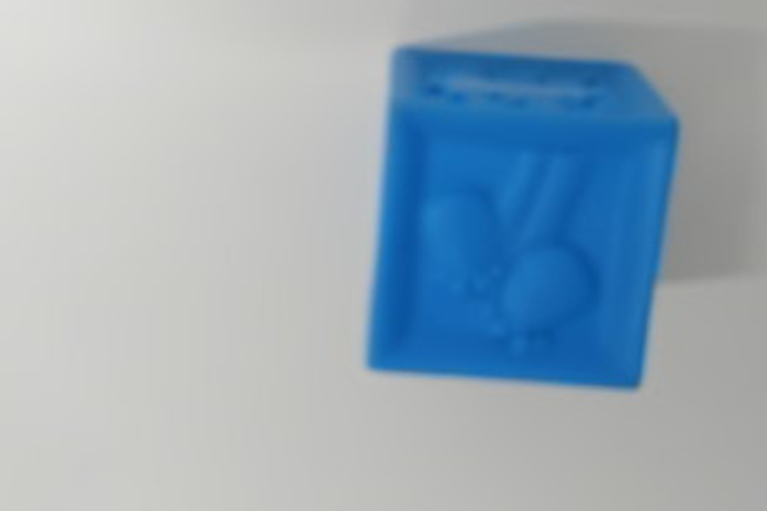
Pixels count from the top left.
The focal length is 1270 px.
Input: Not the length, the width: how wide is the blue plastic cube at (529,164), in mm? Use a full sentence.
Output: Side to side, the width of the blue plastic cube at (529,164) is about 52 millimetres.
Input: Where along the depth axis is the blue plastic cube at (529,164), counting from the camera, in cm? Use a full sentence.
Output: The camera is separated from the blue plastic cube at (529,164) by 24 centimetres.
